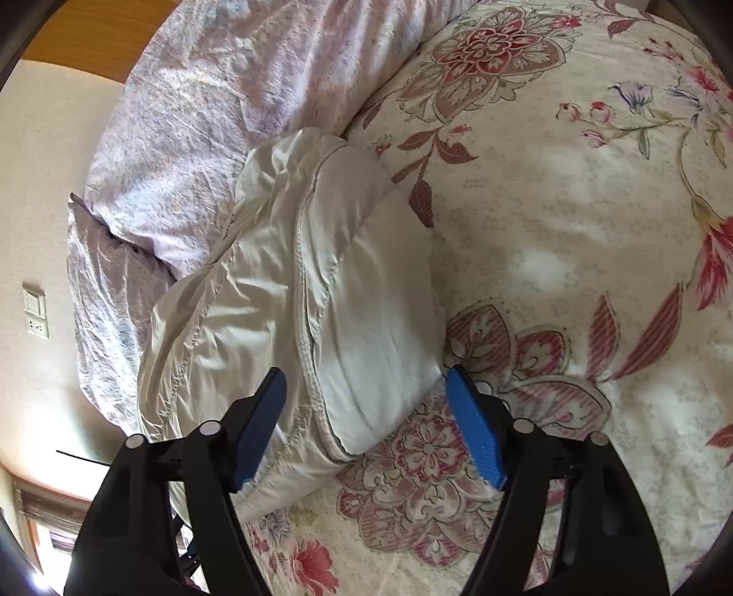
> From this vantage point, how far off is the spot at (171, 133)? (in inches)
It's about 8.7 inches away.
> The spot at (223, 196) is how far from the spot at (171, 133)? (in inches)
They're about 4.2 inches apart.
> Tell me the distance between the camera and the spot at (524, 436). (in inches)
I'd estimate 2.6 inches.
> Camera distance of the spot at (557, 305)? (in inches)
Its depth is about 3.7 inches.
> Need depth of the spot at (223, 196) from the camera. (in inches)
11.1 inches.
> How far away does the spot at (549, 441) sit from the point where this was shot? (in inches)
2.4 inches.
> Please determine how far apart the spot at (455, 398) and the spot at (549, 441) are. (in inches)
Roughly 1.7 inches in a straight line.
> What's the camera depth reading for the spot at (455, 398)? (in inches)
It's 3.9 inches away.
